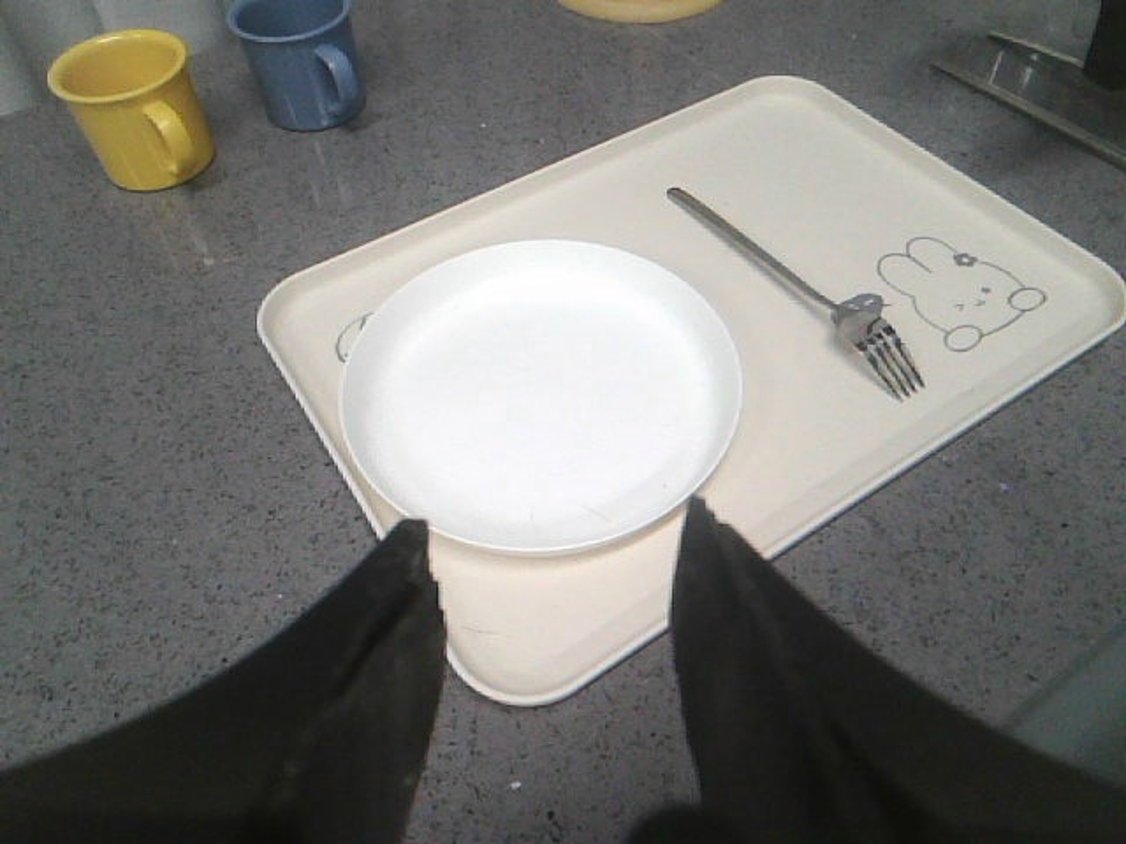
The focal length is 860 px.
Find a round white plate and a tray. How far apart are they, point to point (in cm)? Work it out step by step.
Round white plate: at (541, 394), depth: about 41.0 cm
Tray: at (998, 299), depth: about 44.0 cm
Gap across the image: about 23.6 cm
Depth gap = 44.0 - 41.0 = 3.0 cm
Straight-line distance = sqrt(gap across the image^2 + depth gap^2) = sqrt(23.6^2 + 3.0^2) = 23.8 cm
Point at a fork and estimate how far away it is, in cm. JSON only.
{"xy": [857, 320], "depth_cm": 41.5}
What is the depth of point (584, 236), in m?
0.486
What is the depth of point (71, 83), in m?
0.496
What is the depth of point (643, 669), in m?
0.327
